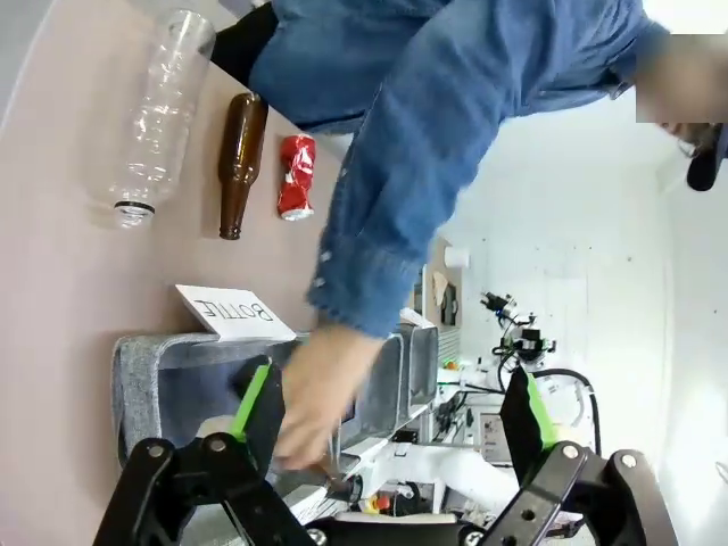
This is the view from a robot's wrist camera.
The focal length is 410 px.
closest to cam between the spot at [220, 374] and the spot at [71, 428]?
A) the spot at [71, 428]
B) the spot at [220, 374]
A
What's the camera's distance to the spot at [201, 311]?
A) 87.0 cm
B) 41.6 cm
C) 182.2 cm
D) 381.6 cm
B
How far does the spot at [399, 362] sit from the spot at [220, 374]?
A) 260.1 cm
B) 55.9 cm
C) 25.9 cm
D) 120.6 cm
B
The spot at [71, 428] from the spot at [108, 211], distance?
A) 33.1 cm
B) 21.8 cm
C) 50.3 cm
B
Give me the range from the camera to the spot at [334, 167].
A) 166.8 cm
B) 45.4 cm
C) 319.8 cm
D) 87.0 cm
D
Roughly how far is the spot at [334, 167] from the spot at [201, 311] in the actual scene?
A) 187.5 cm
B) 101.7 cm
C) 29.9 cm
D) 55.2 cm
D
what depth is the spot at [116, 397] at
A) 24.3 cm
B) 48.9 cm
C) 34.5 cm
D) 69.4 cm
C
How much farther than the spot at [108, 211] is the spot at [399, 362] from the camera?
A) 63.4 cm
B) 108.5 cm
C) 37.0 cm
A
